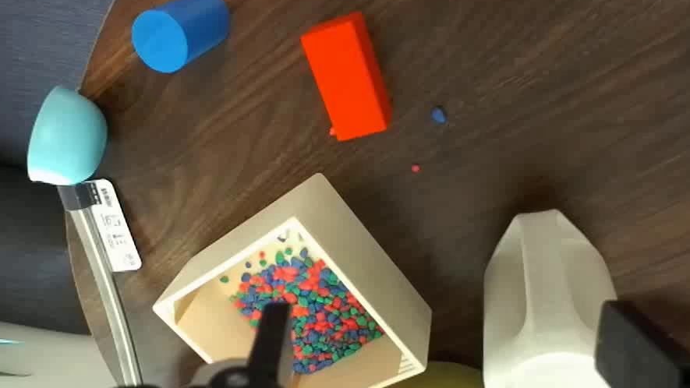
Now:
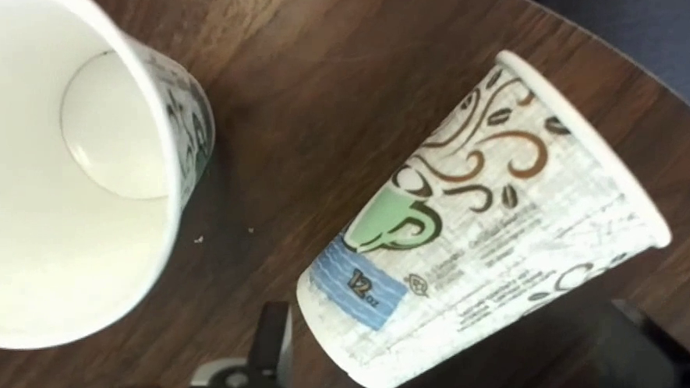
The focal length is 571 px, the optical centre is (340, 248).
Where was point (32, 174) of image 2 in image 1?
out of view
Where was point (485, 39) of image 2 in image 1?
out of view
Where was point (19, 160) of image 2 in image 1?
out of view
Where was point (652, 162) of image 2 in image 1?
out of view
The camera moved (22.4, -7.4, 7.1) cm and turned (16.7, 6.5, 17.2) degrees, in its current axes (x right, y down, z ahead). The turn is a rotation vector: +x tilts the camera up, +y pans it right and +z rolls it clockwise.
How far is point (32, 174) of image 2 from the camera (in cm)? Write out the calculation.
Same point in image 1: out of view, so can't triangulate
Estimated depth ≈ 20.4 cm
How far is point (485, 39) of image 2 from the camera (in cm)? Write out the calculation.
Same point in image 1: out of view, so can't triangulate
Estimated depth ≈ 22.7 cm
